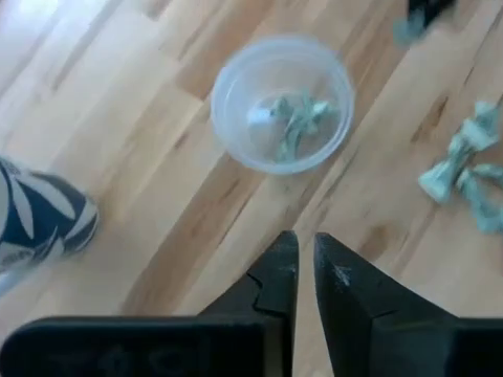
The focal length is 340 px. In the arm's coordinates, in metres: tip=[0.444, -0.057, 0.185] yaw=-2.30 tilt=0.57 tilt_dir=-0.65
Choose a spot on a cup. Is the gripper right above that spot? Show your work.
Cup: pixel (18, 219)
Going straight down, the gripper lands at: (302, 261)
Gap right in the picture ≈ -0.174 m
Gap up in the picture ≈ 0.024 m
Picture right, in the arm's axes = (cos(yaw), sin(yaw)) = (cos(-2.30), sin(-2.30)) = (-0.666, -0.746)
Picture up, in the arm's axes = (-sin(yaw), cos(yaw)) = (0.746, -0.666)
Move = gap right * picture right + gap up * picture up = -0.174 * (-0.666, -0.746) + 0.024 * (0.746, -0.666) = (0.134, 0.114) m
Goal = tip + move = (0.444, -0.057) + (0.134, 0.114) = (0.578, 0.057) m
Distance to move = sqrt(0.134^2 + 0.114^2) = 0.176 m
Lined up (within 0.02 m)? 0.176 >= 0.02, so no
